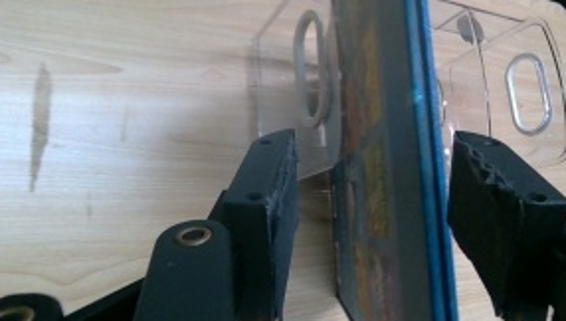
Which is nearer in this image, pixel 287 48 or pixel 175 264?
pixel 175 264

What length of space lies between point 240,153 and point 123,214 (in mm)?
105

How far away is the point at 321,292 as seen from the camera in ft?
1.27

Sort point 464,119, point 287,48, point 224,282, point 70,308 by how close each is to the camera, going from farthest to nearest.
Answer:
point 464,119
point 287,48
point 70,308
point 224,282

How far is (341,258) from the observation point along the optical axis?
0.34 meters

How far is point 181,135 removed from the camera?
14.38 inches

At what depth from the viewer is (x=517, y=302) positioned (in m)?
0.08

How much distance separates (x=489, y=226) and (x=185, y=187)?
29.9cm

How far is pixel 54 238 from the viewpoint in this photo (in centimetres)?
31.6

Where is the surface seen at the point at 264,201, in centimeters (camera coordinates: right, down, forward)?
(-0.3, 0.7, 8.1)

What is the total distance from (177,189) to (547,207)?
1.027ft

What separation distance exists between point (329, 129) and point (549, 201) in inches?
8.19

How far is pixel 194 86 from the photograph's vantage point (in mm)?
378

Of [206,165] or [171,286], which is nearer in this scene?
[171,286]

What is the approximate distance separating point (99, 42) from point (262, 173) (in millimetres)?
313

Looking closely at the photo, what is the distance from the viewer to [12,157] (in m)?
0.32

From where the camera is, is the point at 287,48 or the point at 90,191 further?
the point at 287,48

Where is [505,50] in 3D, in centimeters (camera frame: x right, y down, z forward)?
(22.5, -11.1, 41.0)

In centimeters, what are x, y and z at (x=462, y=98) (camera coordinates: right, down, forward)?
(21.1, -7.4, 48.5)

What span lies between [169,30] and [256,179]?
325 mm

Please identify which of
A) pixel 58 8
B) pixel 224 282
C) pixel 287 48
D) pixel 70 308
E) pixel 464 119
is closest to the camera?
pixel 224 282

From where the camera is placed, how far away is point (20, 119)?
0.32 m

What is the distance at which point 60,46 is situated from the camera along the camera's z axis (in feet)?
1.12
